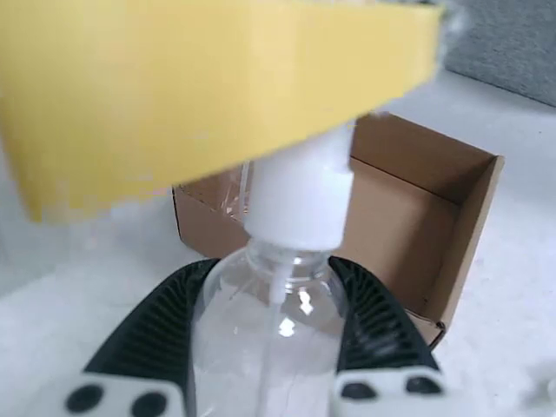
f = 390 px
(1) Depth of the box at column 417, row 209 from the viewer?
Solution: 31.8 centimeters.
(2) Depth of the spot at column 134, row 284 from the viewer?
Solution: 23.6 centimeters.
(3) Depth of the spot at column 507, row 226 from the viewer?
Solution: 32.5 centimeters.
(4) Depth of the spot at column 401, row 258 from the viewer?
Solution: 28.2 centimeters.
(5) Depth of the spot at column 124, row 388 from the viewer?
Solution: 7.3 centimeters.
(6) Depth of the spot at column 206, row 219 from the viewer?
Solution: 22.4 centimeters.
